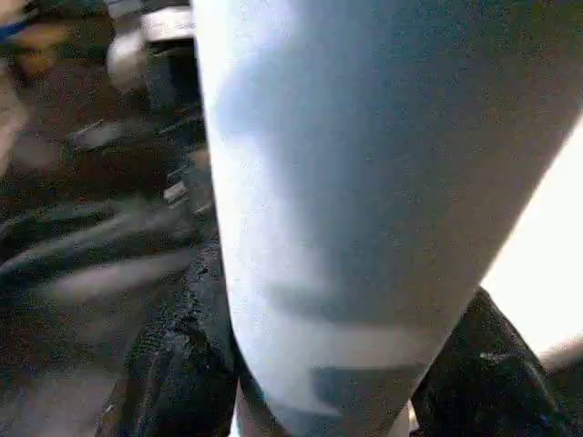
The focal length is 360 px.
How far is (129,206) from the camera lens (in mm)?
219

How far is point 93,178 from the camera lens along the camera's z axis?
233mm

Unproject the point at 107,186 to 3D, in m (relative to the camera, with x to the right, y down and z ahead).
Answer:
(-0.118, -0.023, 0.229)

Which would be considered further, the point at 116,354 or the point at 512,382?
the point at 116,354

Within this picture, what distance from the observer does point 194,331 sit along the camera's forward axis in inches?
2.66

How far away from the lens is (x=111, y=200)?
0.733ft

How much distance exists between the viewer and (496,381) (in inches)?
2.53

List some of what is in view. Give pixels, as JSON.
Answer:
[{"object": "white tube", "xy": [364, 199]}]

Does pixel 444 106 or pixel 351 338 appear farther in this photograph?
pixel 351 338

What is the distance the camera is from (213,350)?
2.70 inches

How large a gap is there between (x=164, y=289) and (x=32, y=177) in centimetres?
13.8

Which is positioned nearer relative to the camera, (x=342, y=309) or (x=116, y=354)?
(x=342, y=309)

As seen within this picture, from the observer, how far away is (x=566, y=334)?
0.573 ft

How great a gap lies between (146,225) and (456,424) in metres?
0.190

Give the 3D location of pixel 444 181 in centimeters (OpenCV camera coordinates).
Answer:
(1.7, -0.5, 4.1)

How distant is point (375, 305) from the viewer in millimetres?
55

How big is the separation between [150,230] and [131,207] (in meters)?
0.022

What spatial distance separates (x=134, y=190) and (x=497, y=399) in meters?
0.217
